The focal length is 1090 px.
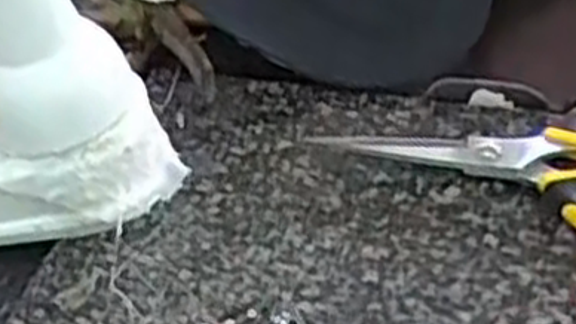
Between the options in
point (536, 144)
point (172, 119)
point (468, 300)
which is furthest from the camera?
point (172, 119)

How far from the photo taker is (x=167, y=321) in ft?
1.591

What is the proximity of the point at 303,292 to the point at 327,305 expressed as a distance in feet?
0.044

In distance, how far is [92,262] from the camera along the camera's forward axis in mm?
516

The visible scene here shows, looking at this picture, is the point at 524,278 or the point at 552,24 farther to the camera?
the point at 552,24

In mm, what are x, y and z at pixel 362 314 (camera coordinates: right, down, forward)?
(32, 66, 478)

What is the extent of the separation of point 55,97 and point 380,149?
16.0 centimetres

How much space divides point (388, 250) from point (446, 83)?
0.115 metres

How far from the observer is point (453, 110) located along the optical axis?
1.878 feet

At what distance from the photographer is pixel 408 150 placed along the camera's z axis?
1.753 feet

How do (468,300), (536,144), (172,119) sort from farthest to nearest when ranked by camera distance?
(172,119)
(536,144)
(468,300)

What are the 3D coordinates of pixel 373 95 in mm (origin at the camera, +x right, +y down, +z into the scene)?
(45, -35, 586)

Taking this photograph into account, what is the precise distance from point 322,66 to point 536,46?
0.399 feet

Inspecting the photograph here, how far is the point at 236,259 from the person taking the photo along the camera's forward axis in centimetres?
50.9

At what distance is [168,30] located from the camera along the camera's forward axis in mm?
606

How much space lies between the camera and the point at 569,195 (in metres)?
0.501

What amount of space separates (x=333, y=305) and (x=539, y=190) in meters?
0.115

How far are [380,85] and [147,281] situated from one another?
0.562 ft

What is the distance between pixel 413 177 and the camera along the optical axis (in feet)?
1.754

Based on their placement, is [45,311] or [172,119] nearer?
[45,311]

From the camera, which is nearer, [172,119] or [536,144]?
[536,144]

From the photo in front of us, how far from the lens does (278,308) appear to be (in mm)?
482

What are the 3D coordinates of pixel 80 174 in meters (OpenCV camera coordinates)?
(-0.098, 0.006, 0.512)
